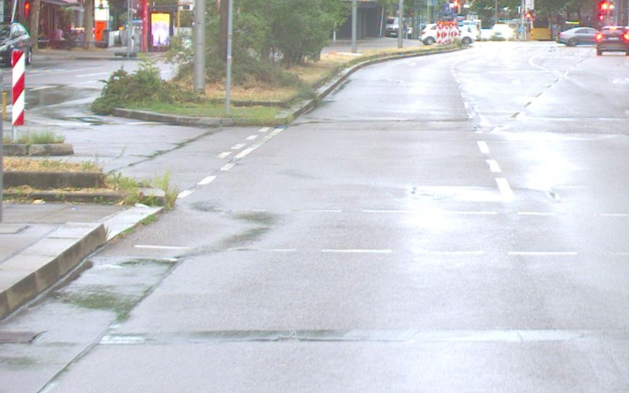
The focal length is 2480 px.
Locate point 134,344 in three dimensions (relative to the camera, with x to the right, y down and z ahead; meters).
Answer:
(-0.93, 0.77, 12.99)

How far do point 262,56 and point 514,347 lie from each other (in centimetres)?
4271

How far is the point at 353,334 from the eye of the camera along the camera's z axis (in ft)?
42.9

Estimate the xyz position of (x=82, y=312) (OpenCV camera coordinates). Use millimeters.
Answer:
(-1311, 652, 14202)

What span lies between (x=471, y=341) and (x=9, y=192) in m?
7.13

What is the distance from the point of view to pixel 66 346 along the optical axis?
12935mm

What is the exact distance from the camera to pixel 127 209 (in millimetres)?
21488

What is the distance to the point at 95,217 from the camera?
20578mm

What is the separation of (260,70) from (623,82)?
32.4ft

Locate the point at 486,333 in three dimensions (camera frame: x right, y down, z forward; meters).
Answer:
(0.91, 0.72, 13.12)

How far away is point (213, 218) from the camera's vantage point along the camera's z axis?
21203 millimetres

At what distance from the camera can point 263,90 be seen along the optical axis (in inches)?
1967

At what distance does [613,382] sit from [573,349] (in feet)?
4.47

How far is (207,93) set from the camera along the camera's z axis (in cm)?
4822

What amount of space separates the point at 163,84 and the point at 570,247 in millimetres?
30181

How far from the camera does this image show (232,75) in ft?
178

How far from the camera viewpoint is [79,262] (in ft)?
53.3

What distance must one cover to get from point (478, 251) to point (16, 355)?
627cm
